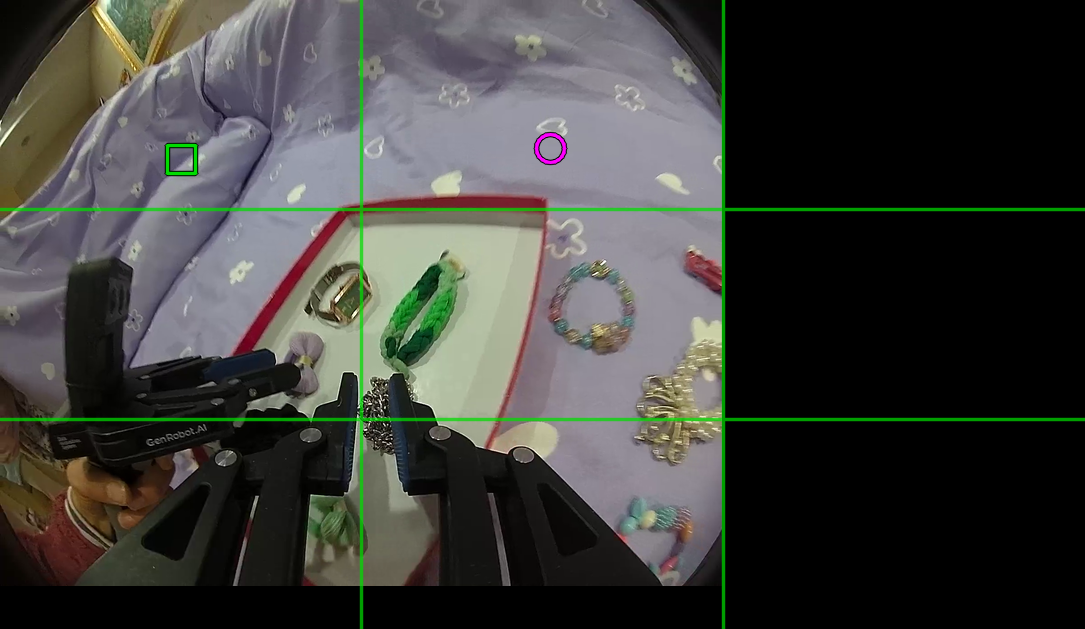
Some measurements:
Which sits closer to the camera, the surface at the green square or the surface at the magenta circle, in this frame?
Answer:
surface at the magenta circle
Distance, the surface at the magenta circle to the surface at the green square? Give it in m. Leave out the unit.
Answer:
0.851
